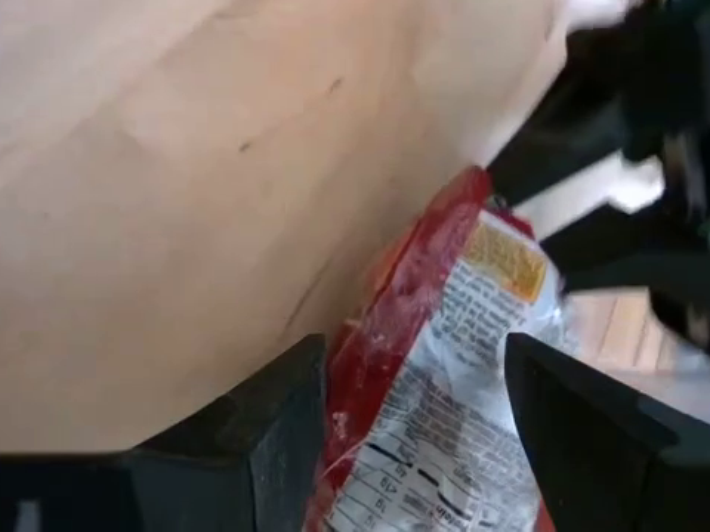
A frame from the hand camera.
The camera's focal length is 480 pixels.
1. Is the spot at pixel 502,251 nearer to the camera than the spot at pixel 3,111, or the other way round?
the spot at pixel 3,111
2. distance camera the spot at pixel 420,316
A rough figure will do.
4 inches
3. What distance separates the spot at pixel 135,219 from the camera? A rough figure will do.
4 inches
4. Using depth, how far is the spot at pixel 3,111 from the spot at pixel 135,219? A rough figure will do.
1 inch
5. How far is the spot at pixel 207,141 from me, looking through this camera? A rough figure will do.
4 inches
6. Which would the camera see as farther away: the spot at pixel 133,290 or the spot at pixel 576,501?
the spot at pixel 133,290
